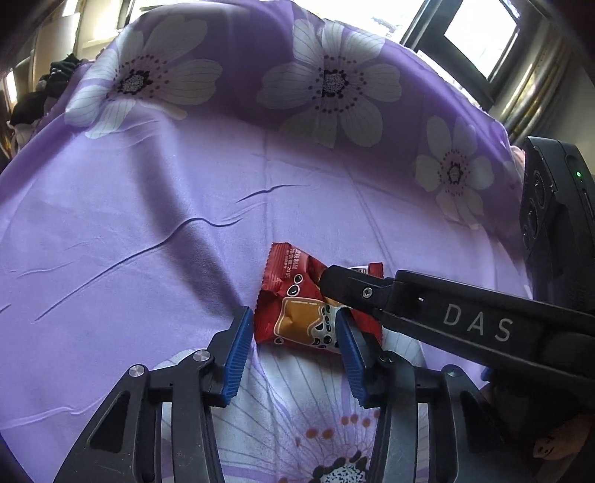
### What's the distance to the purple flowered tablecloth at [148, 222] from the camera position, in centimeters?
12 centimeters

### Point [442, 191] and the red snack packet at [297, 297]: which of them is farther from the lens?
Point [442, 191]

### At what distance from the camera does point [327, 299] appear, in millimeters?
120 millimeters

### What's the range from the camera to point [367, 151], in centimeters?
32 centimeters

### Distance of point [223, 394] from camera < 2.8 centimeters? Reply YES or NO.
NO

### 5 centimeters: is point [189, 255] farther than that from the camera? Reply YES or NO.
YES

